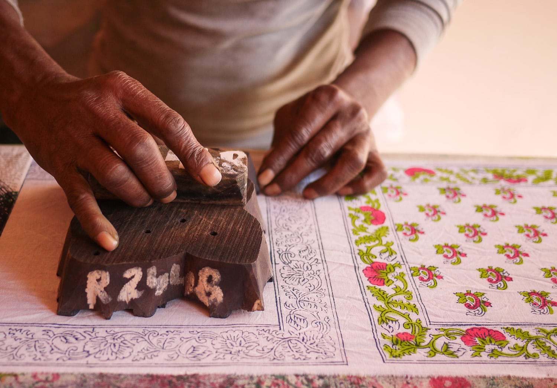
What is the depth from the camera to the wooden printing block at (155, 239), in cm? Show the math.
Edges: (59, 256), (269, 257)
True span across the line of sight ≈ 14.0 cm
Span in the image = √((269 − 59)² + (257 − 256)²) = 210 px
Focal length ≈ 940 px
Depth = focal length × true span / span in the image = 940 × 14.0 / 210 = 62.7 cm
